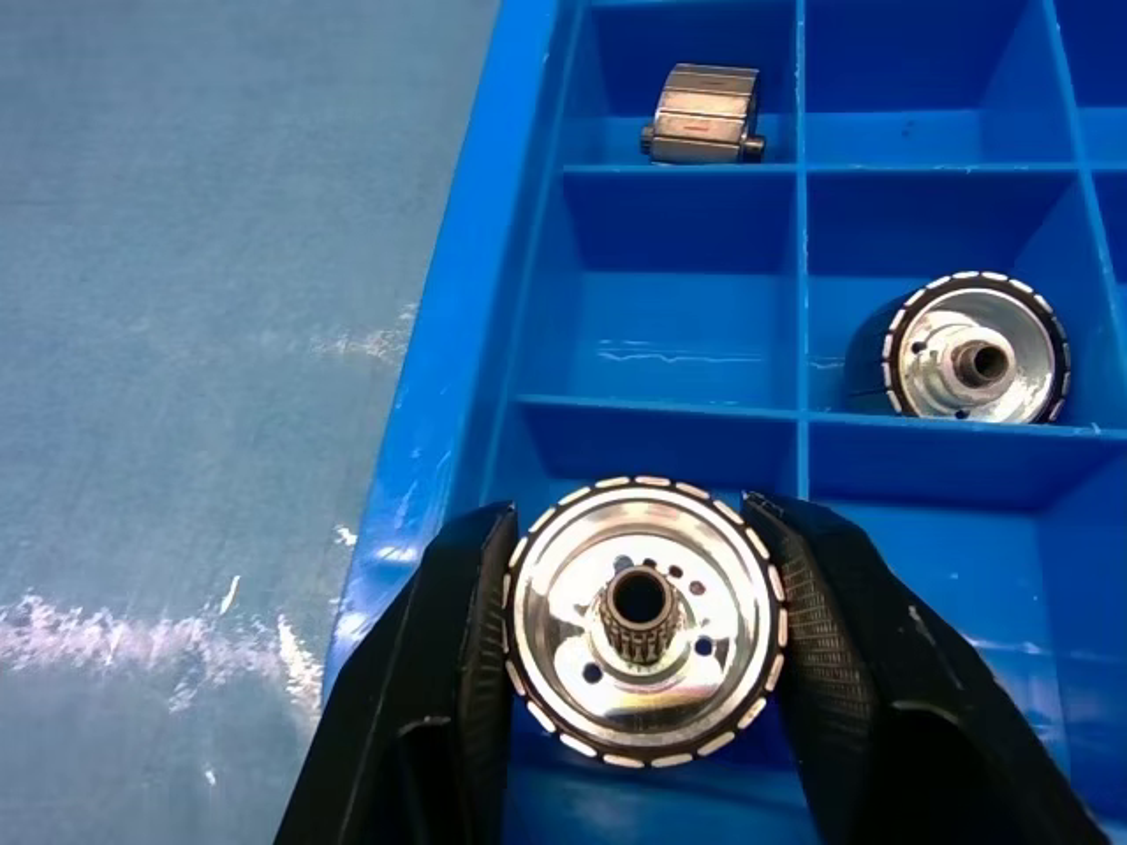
Q: The toothed metal roller seen at (647,615) less wide than 5.3 cm? Yes or no?
A: Yes
Q: What is the distance between the camera and the toothed metal roller seen at (647,615)?
A: About 8.7 cm
